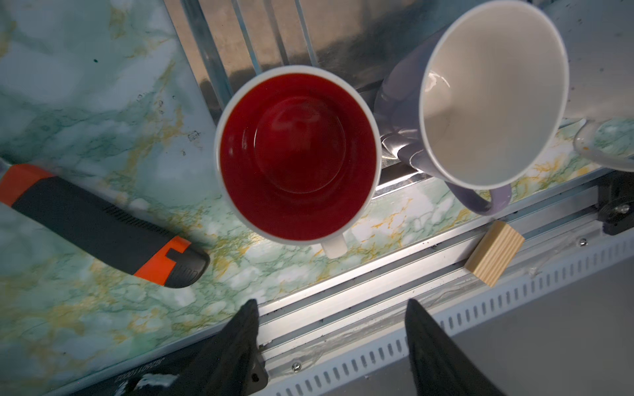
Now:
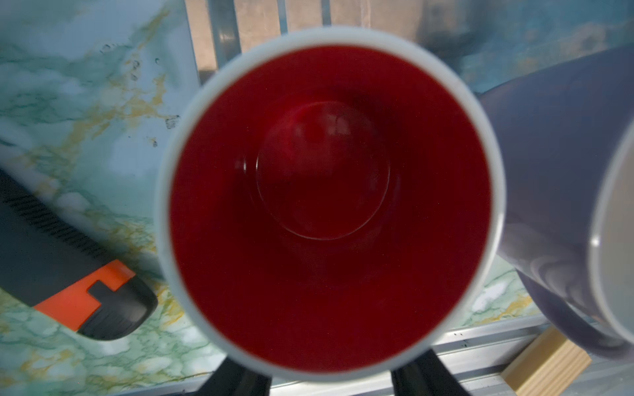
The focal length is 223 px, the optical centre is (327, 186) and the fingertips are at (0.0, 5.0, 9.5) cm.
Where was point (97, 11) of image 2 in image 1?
[129, 74]
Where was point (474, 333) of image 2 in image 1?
[438, 239]
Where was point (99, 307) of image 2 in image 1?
[175, 265]
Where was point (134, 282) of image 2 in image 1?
[192, 247]
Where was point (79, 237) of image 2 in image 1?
[150, 225]
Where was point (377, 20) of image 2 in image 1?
[314, 34]
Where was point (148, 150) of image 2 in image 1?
[180, 158]
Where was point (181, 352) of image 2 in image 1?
[231, 295]
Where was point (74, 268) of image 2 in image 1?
[154, 243]
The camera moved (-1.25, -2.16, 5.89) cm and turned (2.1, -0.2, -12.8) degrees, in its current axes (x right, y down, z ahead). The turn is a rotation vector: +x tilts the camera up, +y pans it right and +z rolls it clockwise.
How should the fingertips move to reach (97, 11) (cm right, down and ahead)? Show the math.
Same point in image 1: (129, 74)
Lens distortion: small
With the camera's turn undone = (129, 74) rotated by (-2.1, 0.2, 12.8) degrees = (163, 45)
Shift in x = 163 − 97 = 66 px
Pixels from centre = 163 − 327 = -164 px
Depth = (focal length × move right − pixels from centre × move ahead) ÷ shift = (223 × (-1.25) − (-164) × 5.89) ÷ 66 = (-278.75 − (-965.96)) ÷ 66 = 687.21 ÷ 66 = 10.4 cm
Right of the camera ≈ -10.9 cm
Down from the camera ≈ -7.7 cm
Offset = (right, down, depth) − fingertips = (-10.9, -7.7, 10.4) − (0.0, 5.0, 9.5) = (-10.9, -12.7, 0.9) cm
Between the fingers? no
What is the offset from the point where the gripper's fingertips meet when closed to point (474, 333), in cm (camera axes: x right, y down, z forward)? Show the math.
Same point in image 1: (438, 239)
Lens distortion: small, but non-square pixels can throw off triangulation
Estimated depth ≈ 17.3 cm
Right of the camera ≈ 11.4 cm
Down from the camera ≈ 10.8 cm
Offset = (right, down, depth) − fingertips = (11.4, 10.8, 17.3) − (0.0, 5.0, 9.5) = (11.4, 5.8, 7.8) cm
Between the fingers? no
